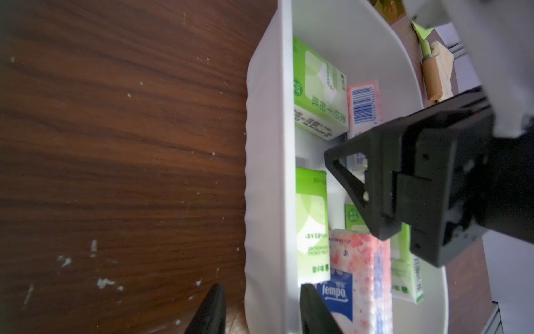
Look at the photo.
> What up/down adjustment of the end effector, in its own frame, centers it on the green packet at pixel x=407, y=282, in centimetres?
4.2 down
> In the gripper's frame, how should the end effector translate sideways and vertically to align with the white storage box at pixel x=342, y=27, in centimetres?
6.0 to the right, 12.4 up
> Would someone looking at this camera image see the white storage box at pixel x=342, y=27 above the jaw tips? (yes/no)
yes
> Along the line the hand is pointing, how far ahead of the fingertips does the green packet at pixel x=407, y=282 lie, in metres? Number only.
0.034
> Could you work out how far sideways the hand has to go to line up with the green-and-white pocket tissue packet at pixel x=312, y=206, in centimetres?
3.1 to the right
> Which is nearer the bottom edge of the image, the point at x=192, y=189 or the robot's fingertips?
the robot's fingertips
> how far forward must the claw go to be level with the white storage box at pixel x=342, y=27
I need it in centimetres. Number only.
12.5
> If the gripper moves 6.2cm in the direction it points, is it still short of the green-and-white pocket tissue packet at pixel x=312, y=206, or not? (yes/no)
no
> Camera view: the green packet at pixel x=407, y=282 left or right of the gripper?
right
